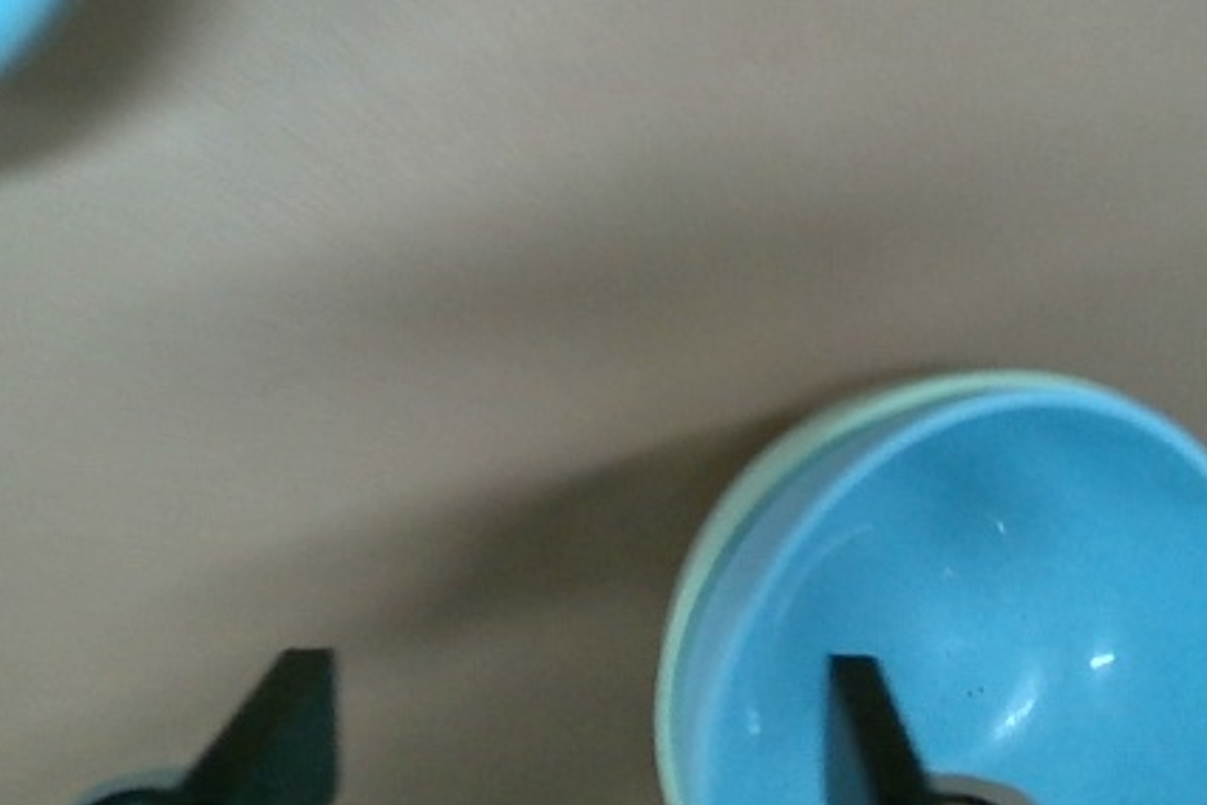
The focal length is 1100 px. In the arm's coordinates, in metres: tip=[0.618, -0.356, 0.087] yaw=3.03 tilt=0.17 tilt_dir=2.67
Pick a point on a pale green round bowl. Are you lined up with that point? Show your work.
Pale green round bowl: pixel (698, 576)
Going straight down, the gripper lands at: (540, 490)
Error right in the picture ≈ 0.034 m
Error up in the picture ≈ -0.016 m
Picture right, in the arm's axes = (cos(yaw), sin(yaw)) = (cos(3.03), sin(3.03)) = (-0.994, 0.111)
Picture up, in the arm's axes = (-sin(yaw), cos(yaw)) = (-0.111, -0.994)
Move = error right · picture right + error up · picture up = 0.034 · (-0.994, 0.111) + (-0.016) · (-0.111, -0.994) = (-0.032, 0.020) m
Target = tip + move = (0.618, -0.356) + (-0.032, 0.020) = (0.586, -0.336) m
Distance to move = √((-0.032)² + 0.020²) = 0.038 m
Lined up (within 0.02 m)? 0.038 ≥ 0.02, so no
